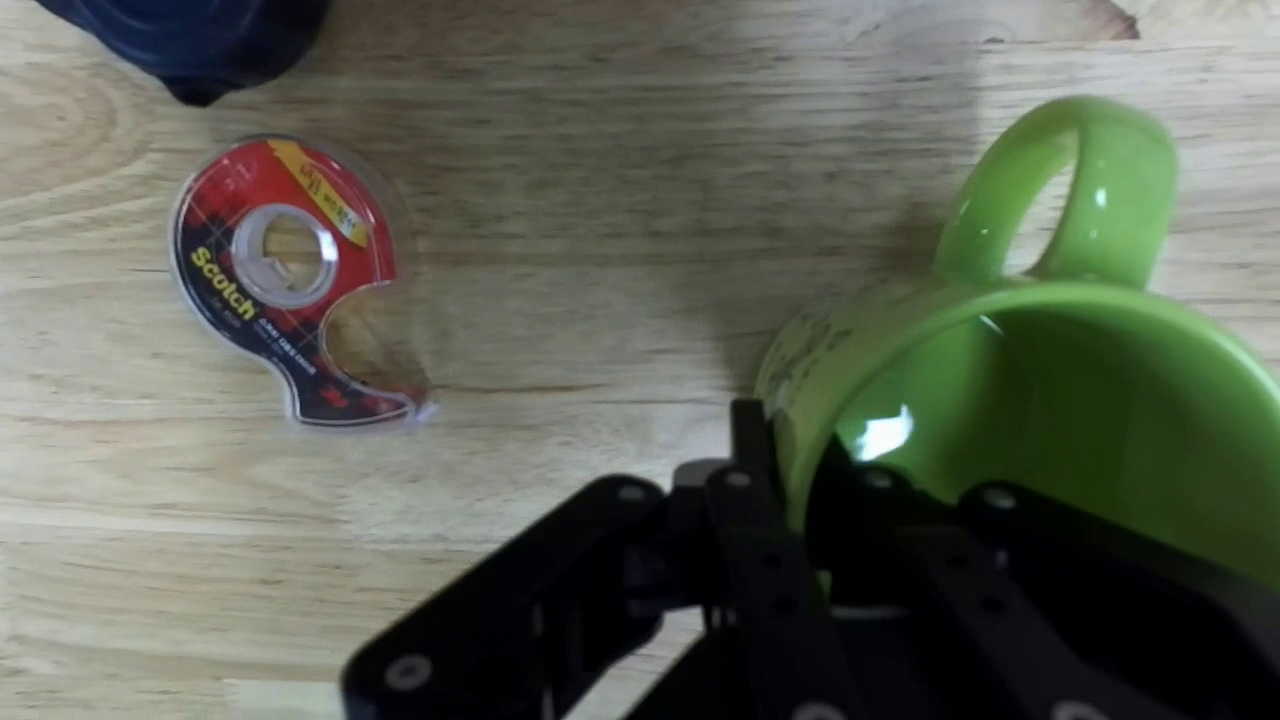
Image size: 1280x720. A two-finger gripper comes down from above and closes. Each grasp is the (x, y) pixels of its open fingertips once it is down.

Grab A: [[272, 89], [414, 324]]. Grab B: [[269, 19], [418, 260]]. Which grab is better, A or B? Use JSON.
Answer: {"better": "A", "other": "finger_hits_object"}

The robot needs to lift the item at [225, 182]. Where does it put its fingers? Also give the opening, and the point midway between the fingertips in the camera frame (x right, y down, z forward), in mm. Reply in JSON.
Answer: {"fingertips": [[214, 354], [453, 229]], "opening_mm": 86, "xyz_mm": [-94, -21, 219]}

